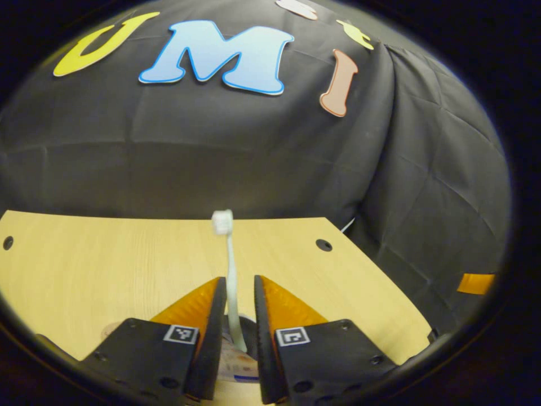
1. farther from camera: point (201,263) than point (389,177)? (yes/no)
No
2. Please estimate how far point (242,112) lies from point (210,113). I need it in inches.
3.2 in
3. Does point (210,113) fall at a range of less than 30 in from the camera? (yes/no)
Yes
